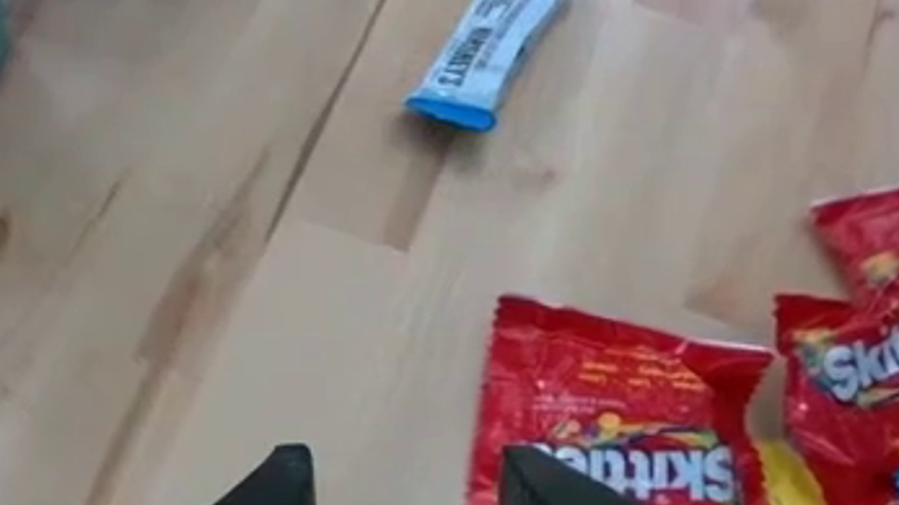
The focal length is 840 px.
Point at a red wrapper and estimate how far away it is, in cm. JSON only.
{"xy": [623, 394], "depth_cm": 23.0}
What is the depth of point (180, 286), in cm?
26.4
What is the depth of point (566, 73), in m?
0.302
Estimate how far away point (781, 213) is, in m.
0.277
